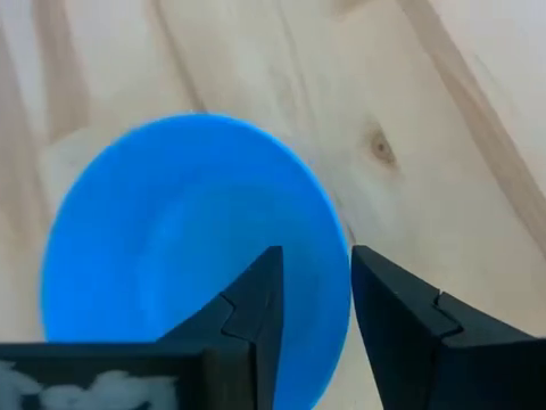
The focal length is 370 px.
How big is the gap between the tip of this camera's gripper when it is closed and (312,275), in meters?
0.044

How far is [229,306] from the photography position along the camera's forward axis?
7.0 cm

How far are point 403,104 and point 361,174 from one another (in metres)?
0.036

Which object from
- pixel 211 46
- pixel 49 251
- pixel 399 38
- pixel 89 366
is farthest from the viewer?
pixel 211 46

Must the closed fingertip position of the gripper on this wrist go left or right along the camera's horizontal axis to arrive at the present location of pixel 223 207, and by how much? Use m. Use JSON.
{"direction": "left", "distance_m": 0.037}

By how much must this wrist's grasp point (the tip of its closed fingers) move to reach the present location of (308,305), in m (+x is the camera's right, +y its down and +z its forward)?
(-0.001, 0.023, 0.041)

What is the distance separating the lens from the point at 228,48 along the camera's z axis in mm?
191

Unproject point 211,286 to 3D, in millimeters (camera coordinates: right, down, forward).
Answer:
(-27, 36, 167)

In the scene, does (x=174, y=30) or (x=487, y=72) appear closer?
(x=487, y=72)

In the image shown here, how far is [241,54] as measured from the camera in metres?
0.188

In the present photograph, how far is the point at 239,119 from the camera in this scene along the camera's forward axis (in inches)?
7.22

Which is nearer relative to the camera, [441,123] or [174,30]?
[441,123]

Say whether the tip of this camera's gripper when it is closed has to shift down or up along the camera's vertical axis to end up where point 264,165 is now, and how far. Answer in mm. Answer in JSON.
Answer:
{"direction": "up", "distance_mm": 34}

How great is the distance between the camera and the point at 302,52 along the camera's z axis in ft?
0.586

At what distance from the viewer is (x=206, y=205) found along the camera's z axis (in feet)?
0.550

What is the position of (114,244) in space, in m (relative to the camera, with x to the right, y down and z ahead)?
(-0.067, 0.017, 0.160)

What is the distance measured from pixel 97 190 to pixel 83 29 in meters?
0.129

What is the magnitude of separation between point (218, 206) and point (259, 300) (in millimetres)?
98

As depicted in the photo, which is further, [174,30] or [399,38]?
[174,30]

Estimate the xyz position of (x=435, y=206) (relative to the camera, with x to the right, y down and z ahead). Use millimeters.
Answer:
(68, 1, 152)

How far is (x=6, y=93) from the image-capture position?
23.1 centimetres

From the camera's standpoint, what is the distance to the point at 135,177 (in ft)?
0.500

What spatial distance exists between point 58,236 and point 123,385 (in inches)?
5.02

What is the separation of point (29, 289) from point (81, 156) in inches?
3.06

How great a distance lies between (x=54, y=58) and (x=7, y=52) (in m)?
0.038

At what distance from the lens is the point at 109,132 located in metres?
0.205

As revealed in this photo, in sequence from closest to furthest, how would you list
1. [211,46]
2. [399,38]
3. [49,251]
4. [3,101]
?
[49,251] < [399,38] < [211,46] < [3,101]
